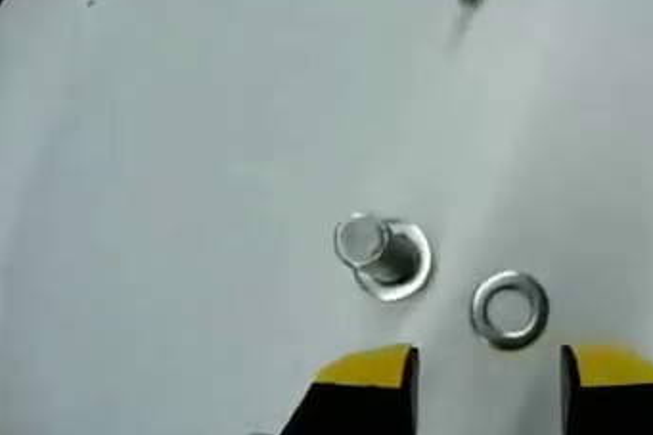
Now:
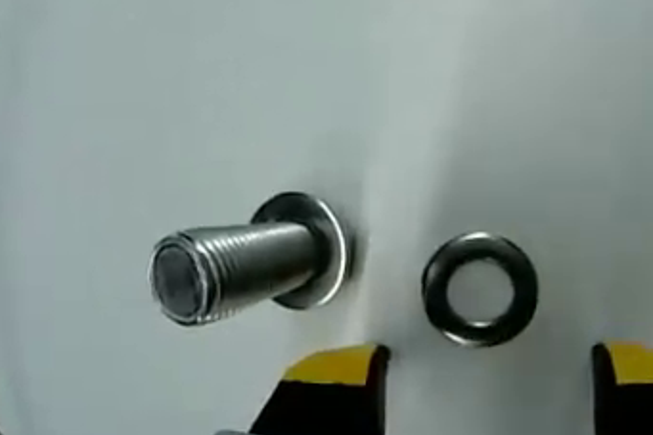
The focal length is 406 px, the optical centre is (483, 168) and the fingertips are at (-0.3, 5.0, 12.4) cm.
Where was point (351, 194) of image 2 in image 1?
[434, 226]
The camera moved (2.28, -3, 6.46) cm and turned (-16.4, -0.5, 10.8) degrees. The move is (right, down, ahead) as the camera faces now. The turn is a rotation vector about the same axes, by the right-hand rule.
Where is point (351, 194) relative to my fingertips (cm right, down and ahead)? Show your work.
In image 1: (434, 226)
Lens distortion: small
With the camera's turn undone = (434, 226) rotated by (16.4, 0.5, -10.8) degrees = (438, 118)
Shift in x = 438 - 351 = 87 px
Pixels from centre = 438 - 483 = -45 px
Depth = (focal length * move right - pixels from centre * move ahead) / shift = (406 * 2.28 - (-45) * 6.46) / 87 = (925.68 - (-290.7)) / 87 = 1216.38 / 87 = 14.0 cm
Right of the camera = (x - centre x) * depth / focal length = (351 - 483) * 14.0 / 406 = -4.6 cm
Down from the camera = (y - centre y) * depth / focal length = (194 - 168) * 14.0 / 406 = 0.9 cm
From the fingertips = (right, down, depth) - fingertips = (-4.6, 0.9, 14.0) - (-0.3, 5.0, 12.4) = (-4.3, -4.1, 1.6) cm
Would the fingertips close on that exact spot? no
